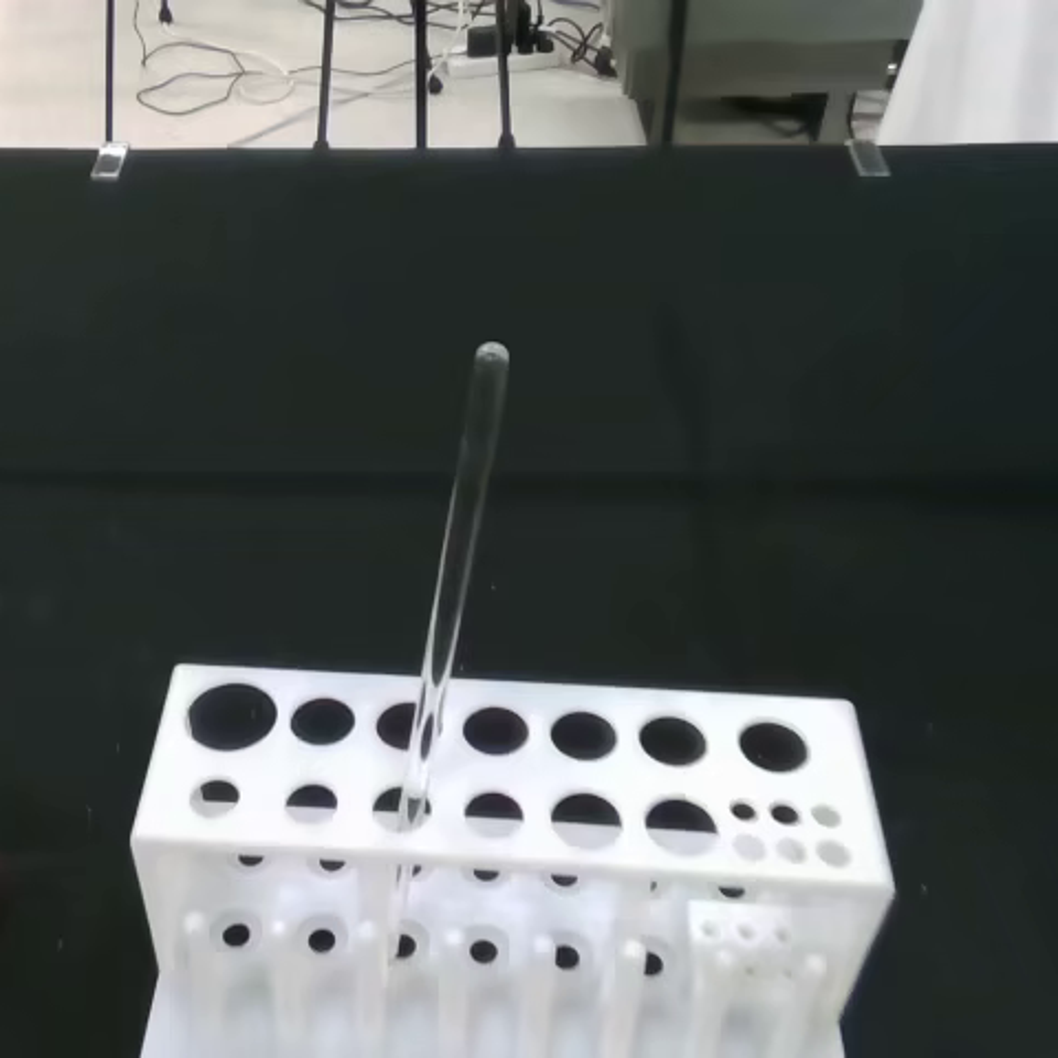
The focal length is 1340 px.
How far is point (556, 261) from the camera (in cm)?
80.0
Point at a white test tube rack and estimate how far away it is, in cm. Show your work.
Pixel: (512, 858)
Endpoints: (135, 860), (889, 860)
Apparent size = 889 − 135 = 754 px
Physical size ≈ 22.7 cm
Depth = focal length × physical size ÷ apparent size = 1340 × 22.7 ÷ 754 = 40.3 cm
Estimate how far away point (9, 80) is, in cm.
267.3
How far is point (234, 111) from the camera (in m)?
2.561
